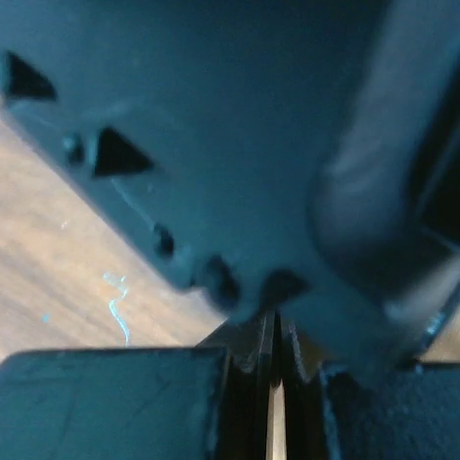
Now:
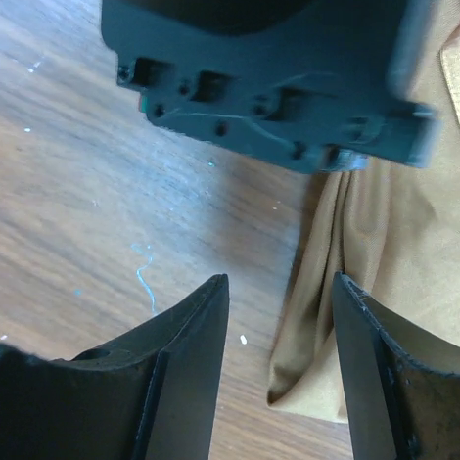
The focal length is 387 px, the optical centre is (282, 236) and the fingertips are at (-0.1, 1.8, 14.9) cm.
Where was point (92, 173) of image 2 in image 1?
[60, 194]
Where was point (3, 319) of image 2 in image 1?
out of view
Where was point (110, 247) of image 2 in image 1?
[79, 275]
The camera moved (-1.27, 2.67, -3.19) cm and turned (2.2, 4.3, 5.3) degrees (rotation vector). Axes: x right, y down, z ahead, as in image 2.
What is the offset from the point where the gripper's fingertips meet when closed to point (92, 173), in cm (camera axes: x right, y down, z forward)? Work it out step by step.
Same point in image 1: (60, 194)
Lens distortion: small
Corrected for the turn = (60, 194) rotated by (-2.2, -4.3, -5.3) degrees = (18, 230)
Parallax in x = 18 - 92 = -74 px
Pixels from centre = 18 - 282 = -264 px
Depth = (focal length * move right - pixels from centre * move ahead) / parallax = (387 * (-1.27) - (-264) * (-3.19)) / (-74) = (-491.49 - 842.16) / (-74) = -1333.65 / (-74) = 18.0 cm
Right of the camera ~ -9.0 cm
Down from the camera ~ -2.9 cm
Offset = (right, down, depth) - fingertips = (-9.0, -2.9, 18.0) - (-0.1, 1.8, 14.9) = (-8.9, -4.7, 3.1) cm
Would the fingertips close on that exact spot? no
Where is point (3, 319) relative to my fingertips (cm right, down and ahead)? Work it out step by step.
Same point in image 1: out of view, so can't triangulate
Depth ~ 20.5 cm
Right of the camera ~ -15.1 cm
Down from the camera ~ 4.5 cm
Offset = (right, down, depth) - fingertips = (-15.1, 4.5, 20.5) - (-0.1, 1.8, 14.9) = (-15.0, 2.7, 5.6) cm
Would the fingertips close on that exact spot? no
